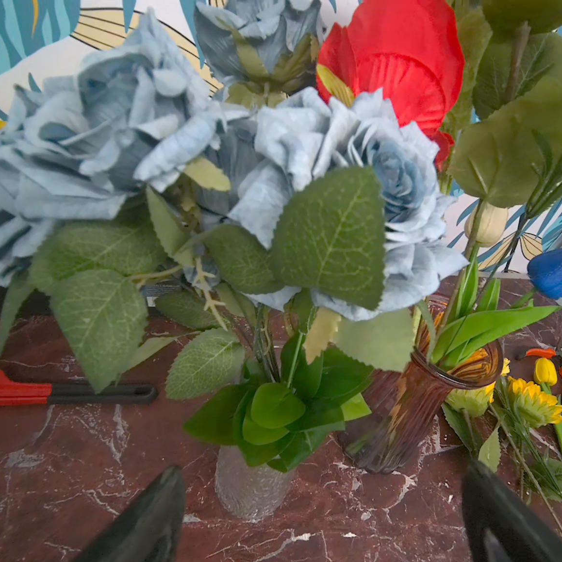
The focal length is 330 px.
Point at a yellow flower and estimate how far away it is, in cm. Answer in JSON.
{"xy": [533, 403], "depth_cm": 48.3}
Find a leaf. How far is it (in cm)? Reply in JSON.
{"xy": [326, 253], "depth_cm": 9.0}
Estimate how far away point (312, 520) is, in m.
0.362
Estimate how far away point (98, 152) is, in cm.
10.1
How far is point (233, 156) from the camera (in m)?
0.121
